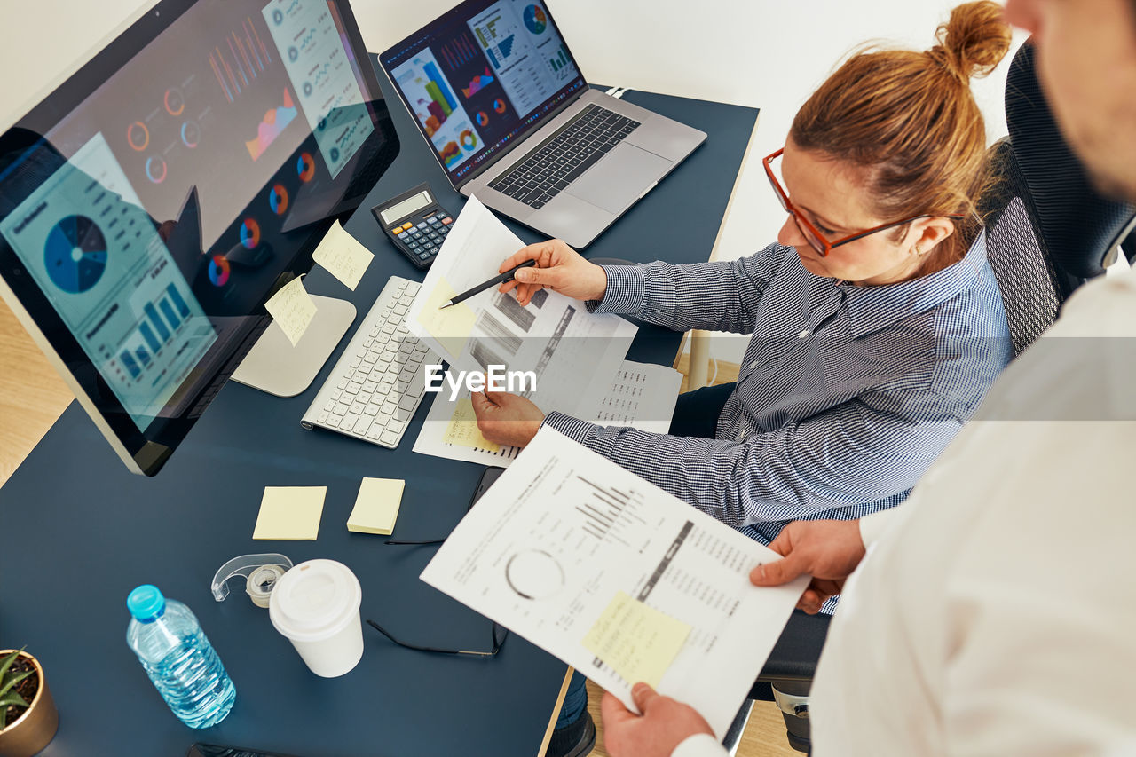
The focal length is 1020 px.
[INFO] breadth of the document with bar chart at (616,578) (millimetres): 191
[INFO] the plastic water bottle grasp width (millimetres): 65
[INFO] the white coffee cup_width (millimetres): 84
[INFO] foreground pick, the plastic water bottle vs the laptop keyboard at (564,156): plastic water bottle
[INFO] closer to camera (the document with bar chart at (616,578) vs the white keyboard at (375,374)): document with bar chart
[INFO] viewer distance to the white coffee cup (millimetres): 939
[INFO] the document with bar chart at (616,578) longest visible dimension (millimetres): 318
